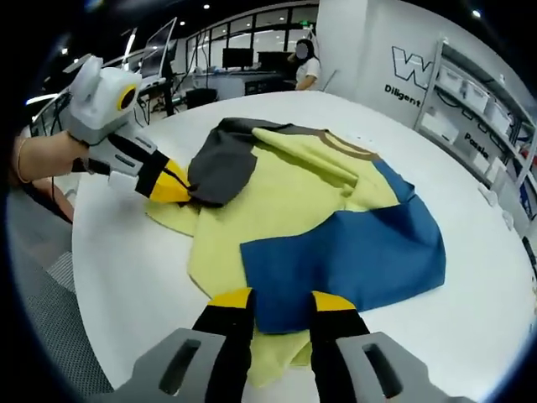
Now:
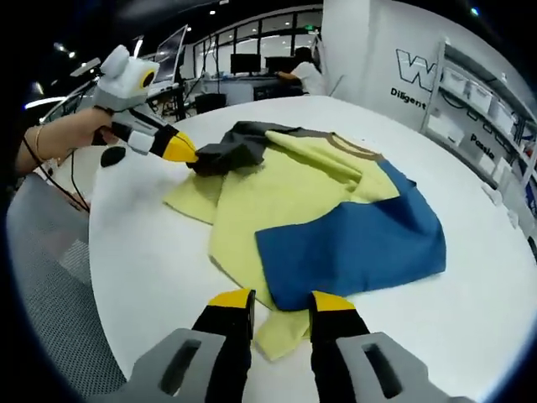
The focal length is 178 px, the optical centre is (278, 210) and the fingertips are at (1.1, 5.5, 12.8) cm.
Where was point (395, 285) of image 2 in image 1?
[393, 301]
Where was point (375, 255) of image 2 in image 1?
[372, 271]
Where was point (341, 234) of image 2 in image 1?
[335, 246]
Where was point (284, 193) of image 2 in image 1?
[273, 199]
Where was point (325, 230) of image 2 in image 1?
[318, 242]
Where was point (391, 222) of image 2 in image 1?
[389, 232]
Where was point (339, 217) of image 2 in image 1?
[333, 227]
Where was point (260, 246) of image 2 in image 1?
[245, 260]
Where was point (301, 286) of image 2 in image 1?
[289, 304]
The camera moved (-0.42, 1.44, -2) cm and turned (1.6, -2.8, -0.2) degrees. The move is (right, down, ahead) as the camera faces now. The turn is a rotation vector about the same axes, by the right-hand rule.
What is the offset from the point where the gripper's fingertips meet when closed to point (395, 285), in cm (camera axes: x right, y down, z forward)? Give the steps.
Match in image 1: (393, 301)
Lens distortion: too large to triangulate
Depth ~ 13.8 cm
Right of the camera ~ 11.7 cm
Down from the camera ~ 7.5 cm
Offset = (right, down, depth) - fingertips = (11.7, 7.5, 13.8) - (1.1, 5.5, 12.8) = (10.6, 2.0, 1.0) cm
Between the fingers? no
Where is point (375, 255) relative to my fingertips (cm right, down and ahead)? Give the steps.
Match in image 1: (372, 271)
Lens distortion: too large to triangulate
Depth ~ 14.9 cm
Right of the camera ~ 9.3 cm
Down from the camera ~ 4.4 cm
Offset = (right, down, depth) - fingertips = (9.3, 4.4, 14.9) - (1.1, 5.5, 12.8) = (8.2, -1.1, 2.1) cm
Between the fingers? no
